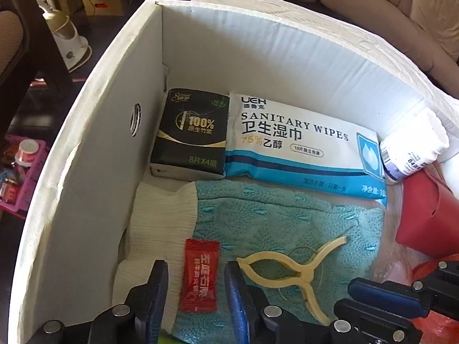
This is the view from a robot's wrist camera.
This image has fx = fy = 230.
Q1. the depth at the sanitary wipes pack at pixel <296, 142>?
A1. About 170 millimetres.

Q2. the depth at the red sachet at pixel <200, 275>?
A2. About 148 millimetres.

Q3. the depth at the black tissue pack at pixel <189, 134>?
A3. About 164 millimetres.

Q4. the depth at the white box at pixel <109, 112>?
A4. About 97 millimetres.

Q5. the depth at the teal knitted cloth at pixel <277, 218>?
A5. About 165 millimetres.

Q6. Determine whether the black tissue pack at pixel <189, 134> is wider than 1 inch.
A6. Yes

